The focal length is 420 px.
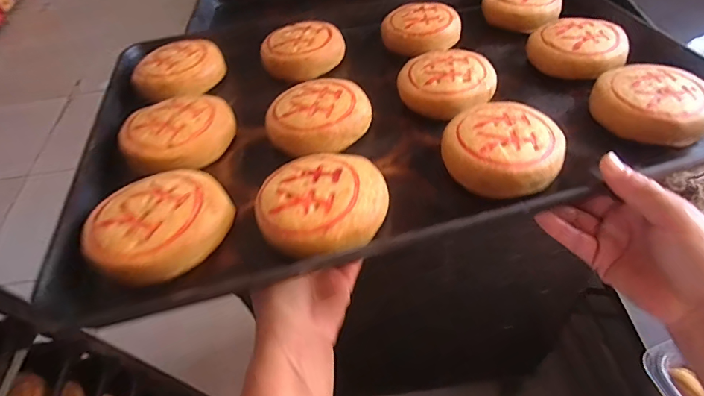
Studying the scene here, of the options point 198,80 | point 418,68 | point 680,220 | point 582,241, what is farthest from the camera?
point 198,80

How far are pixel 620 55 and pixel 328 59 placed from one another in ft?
1.048

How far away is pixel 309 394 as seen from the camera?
1.000ft

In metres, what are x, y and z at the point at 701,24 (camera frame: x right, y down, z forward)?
(1.143, -0.568, 1.259)

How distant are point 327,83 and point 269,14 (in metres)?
0.350

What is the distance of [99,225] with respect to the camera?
0.331 meters

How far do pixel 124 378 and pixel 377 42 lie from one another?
0.809 m

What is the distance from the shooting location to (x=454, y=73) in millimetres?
411

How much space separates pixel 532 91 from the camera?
17.13 inches

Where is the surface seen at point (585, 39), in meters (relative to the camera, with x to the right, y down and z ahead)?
(0.249, -0.169, 0.422)

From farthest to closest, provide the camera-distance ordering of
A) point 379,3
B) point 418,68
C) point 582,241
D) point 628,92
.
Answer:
point 379,3 > point 418,68 > point 628,92 > point 582,241

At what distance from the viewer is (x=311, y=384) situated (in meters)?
0.308

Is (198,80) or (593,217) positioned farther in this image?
(198,80)

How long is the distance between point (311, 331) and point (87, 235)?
180 mm

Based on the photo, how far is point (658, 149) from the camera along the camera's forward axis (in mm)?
338

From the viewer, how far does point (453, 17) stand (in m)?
0.503

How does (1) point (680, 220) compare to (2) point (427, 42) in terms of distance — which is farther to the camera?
(2) point (427, 42)

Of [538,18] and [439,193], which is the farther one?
[538,18]

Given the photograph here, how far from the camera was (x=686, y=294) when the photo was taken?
0.844 feet

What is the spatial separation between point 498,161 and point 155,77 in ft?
1.238

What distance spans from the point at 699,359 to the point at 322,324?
0.851 ft

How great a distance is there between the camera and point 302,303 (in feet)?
1.048

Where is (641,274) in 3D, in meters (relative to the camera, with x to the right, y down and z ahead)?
(0.206, 0.054, 0.283)
